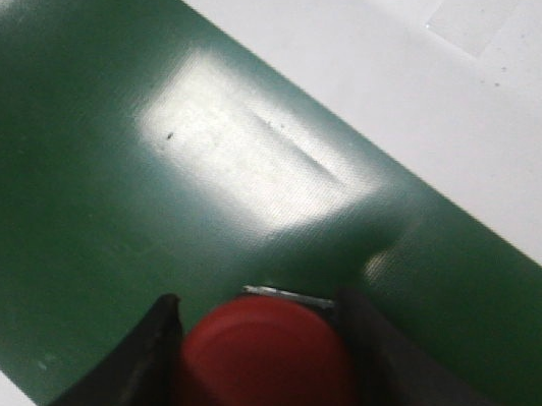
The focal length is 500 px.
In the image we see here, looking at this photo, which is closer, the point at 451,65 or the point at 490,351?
the point at 490,351

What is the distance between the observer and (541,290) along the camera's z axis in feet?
0.55

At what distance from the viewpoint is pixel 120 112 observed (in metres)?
0.19

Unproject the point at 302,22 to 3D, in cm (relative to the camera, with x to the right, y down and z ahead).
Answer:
(1.5, -8.8, 24.5)

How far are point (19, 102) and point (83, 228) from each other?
0.06 metres

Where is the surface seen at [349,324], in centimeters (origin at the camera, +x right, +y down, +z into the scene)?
(1.5, 2.3, 9.8)

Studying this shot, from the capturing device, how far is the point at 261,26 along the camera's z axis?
0.24m

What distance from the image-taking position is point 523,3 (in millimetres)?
247

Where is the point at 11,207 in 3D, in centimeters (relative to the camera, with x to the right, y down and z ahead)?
(-9.8, 0.2, 18.8)

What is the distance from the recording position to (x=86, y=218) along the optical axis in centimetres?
18.5

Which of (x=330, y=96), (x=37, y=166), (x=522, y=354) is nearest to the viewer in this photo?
(x=522, y=354)

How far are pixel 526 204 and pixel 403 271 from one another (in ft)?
0.30

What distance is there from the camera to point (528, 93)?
240 mm

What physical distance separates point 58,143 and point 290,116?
89mm

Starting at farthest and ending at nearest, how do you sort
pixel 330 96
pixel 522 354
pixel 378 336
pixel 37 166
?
pixel 330 96 > pixel 37 166 > pixel 522 354 > pixel 378 336

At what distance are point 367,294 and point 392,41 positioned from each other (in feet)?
0.44

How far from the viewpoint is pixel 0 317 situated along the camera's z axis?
18.5 centimetres

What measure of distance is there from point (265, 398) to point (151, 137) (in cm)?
11.7

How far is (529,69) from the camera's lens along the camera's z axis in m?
0.24

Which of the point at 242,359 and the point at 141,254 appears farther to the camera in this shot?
the point at 141,254

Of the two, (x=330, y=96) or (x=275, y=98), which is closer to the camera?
(x=275, y=98)

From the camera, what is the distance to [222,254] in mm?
180

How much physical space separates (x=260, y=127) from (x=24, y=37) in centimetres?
10.1
